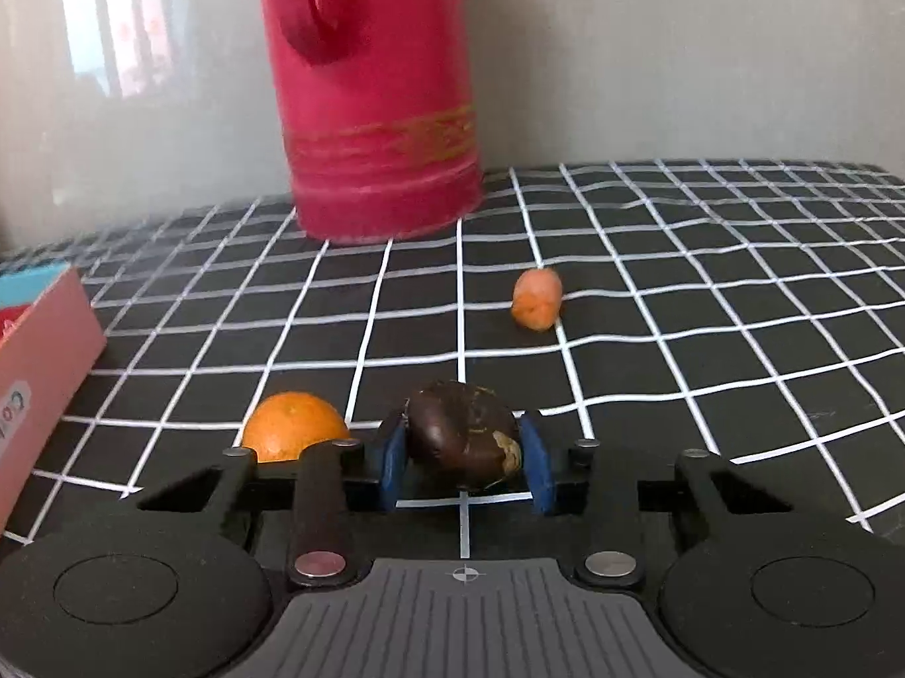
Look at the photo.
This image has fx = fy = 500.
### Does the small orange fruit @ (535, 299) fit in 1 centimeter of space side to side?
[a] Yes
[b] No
[b] No

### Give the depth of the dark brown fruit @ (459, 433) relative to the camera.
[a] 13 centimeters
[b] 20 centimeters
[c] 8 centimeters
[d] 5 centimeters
[a] 13 centimeters

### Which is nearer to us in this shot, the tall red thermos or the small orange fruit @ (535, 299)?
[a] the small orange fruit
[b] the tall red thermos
[a] the small orange fruit

